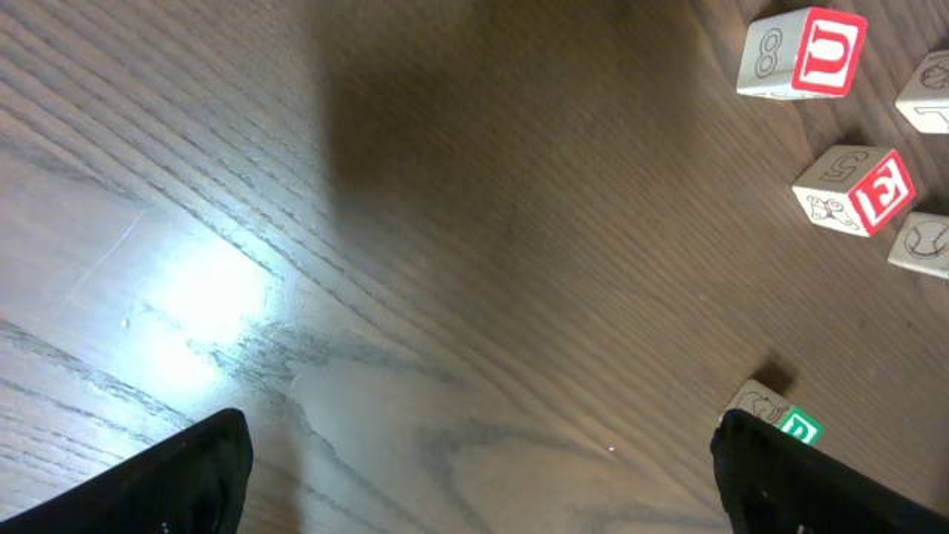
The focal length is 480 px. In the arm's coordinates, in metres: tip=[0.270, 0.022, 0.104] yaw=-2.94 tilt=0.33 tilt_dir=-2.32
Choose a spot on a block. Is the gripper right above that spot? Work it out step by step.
Block: at (802, 43)
Spot straight below the gripper: (401, 275)
Error right in the picture ~ 0.155 m
Error up in the picture ~ 0.096 m
Picture right, in the arm's axes = (cos(yaw), sin(yaw)) = (cos(-2.94), sin(-2.94)) = (-0.980, -0.200)
Picture up, in the arm's axes = (-sin(yaw), cos(yaw)) = (0.200, -0.980)
Move = error right * picture right + error up * picture up = 0.155 * (-0.980, -0.200) + 0.096 * (0.200, -0.980) = (-0.133, -0.125) m
Target = tip + move = (0.270, 0.022) + (-0.133, -0.125) = (0.137, -0.103) m
Distance to move = sqrt((-0.133)**2 + (-0.125)**2) = 0.183 m
Lined up (within 0.02 m)? 0.183 >= 0.02, so no
